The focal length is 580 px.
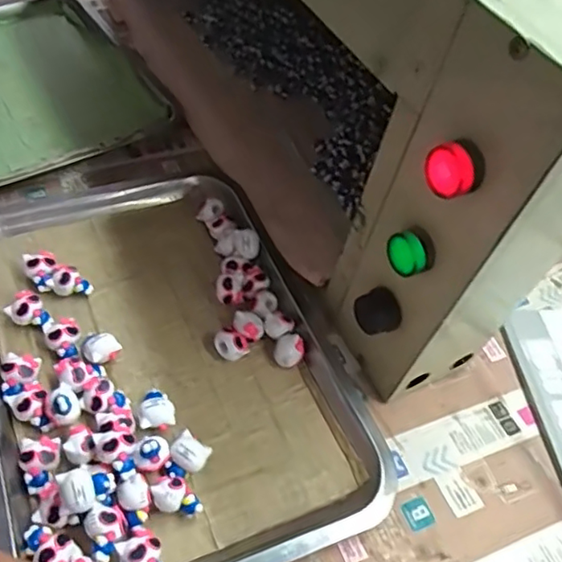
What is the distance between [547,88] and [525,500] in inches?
11.78

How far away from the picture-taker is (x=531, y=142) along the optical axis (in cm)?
27.2

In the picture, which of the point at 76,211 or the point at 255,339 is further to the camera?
the point at 76,211

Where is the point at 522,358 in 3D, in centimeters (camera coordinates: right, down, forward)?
(19.6, 6.4, 49.3)

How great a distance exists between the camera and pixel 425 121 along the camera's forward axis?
326 mm

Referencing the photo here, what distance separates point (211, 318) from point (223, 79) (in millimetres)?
334

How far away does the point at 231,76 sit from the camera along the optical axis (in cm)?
67.6

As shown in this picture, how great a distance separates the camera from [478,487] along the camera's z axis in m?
0.43

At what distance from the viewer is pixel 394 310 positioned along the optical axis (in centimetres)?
39.7

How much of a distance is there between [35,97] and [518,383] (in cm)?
55.1

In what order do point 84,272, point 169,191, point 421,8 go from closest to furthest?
point 421,8 < point 84,272 < point 169,191

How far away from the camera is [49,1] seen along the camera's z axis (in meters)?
0.73

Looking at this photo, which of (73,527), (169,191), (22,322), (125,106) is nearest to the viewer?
(73,527)

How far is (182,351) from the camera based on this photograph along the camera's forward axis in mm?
449

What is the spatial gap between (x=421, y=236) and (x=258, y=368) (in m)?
0.17

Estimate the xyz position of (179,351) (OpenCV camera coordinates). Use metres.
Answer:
(-0.080, 0.056, 0.448)

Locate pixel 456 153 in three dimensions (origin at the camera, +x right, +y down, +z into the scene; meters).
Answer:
(0.086, -0.063, 0.297)

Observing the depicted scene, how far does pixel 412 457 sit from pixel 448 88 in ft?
0.85

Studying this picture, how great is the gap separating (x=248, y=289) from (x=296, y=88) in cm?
29.7

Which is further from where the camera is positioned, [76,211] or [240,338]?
[76,211]

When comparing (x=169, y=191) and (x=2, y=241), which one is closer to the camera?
(x=2, y=241)

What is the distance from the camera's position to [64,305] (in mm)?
456

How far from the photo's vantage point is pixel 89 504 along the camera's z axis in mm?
344
